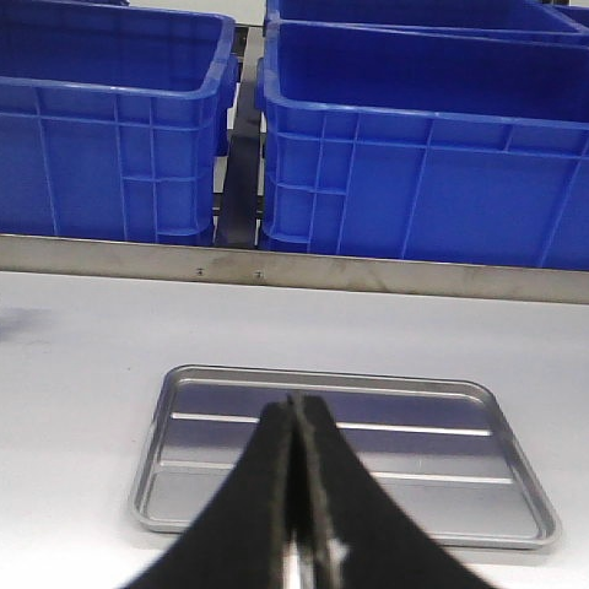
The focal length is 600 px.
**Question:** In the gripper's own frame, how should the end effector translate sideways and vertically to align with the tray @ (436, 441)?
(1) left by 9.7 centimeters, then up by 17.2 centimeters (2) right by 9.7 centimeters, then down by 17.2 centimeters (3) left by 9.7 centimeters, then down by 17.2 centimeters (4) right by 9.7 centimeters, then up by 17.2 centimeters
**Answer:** 2

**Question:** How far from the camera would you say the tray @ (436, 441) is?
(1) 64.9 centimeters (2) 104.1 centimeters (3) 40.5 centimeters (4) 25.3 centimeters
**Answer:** 3

